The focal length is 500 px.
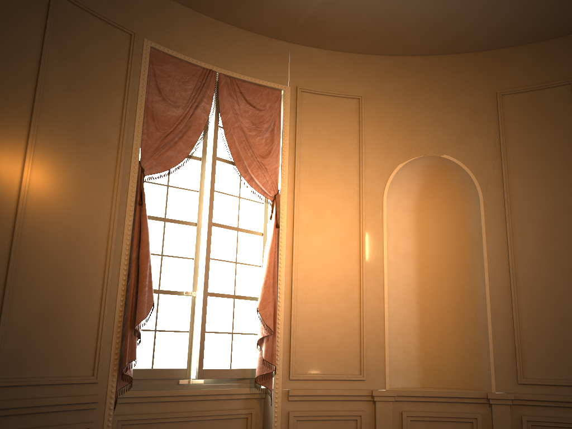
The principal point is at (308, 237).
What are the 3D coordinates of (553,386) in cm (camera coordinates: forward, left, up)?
(425, -210, -128)

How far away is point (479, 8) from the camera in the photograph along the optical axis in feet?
14.7

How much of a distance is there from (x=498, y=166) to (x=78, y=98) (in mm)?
3742

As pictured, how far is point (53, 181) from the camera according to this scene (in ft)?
11.4

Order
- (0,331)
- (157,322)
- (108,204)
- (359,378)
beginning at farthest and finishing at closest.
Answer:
(359,378) → (157,322) → (108,204) → (0,331)

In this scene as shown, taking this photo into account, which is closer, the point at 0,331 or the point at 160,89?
the point at 0,331

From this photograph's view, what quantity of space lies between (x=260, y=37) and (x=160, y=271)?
250 centimetres

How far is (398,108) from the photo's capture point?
5079 mm

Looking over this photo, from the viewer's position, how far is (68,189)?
139 inches

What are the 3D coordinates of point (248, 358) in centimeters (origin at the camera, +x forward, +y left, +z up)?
(444, 54, -108)

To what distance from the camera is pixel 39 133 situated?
342 cm

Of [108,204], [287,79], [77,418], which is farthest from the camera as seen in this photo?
[287,79]

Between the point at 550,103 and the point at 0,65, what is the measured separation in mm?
4600

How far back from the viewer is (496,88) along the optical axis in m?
4.98

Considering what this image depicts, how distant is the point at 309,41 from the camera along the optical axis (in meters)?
5.01

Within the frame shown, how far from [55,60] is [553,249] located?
4368 mm

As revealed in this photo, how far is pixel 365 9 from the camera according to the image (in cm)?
453

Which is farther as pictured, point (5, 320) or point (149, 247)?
point (149, 247)

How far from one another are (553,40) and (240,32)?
3073mm

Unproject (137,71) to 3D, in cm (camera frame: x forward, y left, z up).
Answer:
(410, 142, 137)

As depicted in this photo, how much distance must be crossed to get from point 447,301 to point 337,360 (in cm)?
136

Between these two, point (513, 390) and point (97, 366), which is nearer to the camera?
point (97, 366)

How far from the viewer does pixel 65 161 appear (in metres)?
3.55
